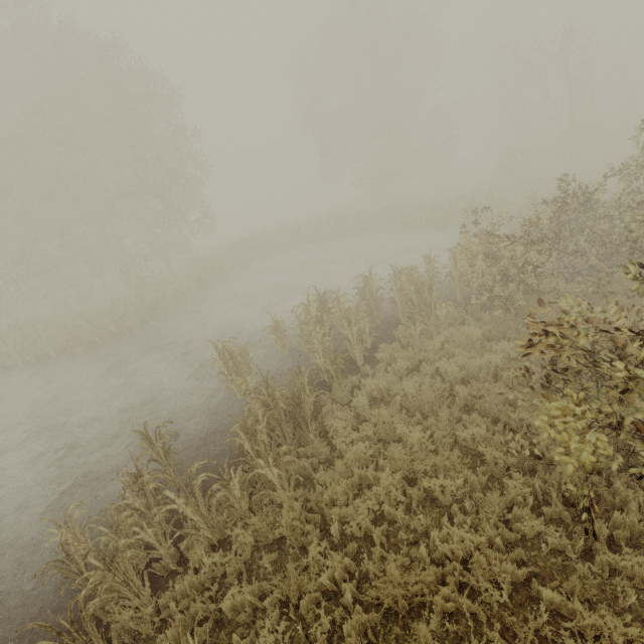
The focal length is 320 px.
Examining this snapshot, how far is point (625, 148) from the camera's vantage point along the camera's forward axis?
30.5 metres

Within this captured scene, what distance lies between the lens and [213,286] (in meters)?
22.4

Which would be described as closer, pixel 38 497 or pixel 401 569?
pixel 401 569

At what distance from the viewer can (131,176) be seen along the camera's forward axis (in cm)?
1872

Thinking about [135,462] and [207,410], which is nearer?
[135,462]

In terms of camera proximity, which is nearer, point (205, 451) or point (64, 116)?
point (205, 451)

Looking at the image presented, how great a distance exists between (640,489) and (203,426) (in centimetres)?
902

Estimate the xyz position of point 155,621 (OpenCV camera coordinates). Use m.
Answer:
(-2.37, 4.26, 4.58)

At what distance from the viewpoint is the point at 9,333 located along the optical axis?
17.3 meters

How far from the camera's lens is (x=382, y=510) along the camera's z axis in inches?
218

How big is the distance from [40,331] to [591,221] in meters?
23.0

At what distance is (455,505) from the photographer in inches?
201

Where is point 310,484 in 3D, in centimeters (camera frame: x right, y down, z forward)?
(-23, 320, 634)

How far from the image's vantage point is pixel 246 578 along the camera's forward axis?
4891 mm

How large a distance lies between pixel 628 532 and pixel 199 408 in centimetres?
947

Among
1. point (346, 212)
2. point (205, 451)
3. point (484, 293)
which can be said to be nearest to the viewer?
point (205, 451)

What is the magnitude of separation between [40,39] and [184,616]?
28956mm

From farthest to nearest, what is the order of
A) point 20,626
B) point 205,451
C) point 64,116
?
point 64,116 → point 205,451 → point 20,626

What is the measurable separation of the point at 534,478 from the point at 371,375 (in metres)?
4.50

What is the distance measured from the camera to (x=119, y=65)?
57.9 ft

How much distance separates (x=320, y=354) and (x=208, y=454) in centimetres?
367

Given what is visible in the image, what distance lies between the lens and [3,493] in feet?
27.5
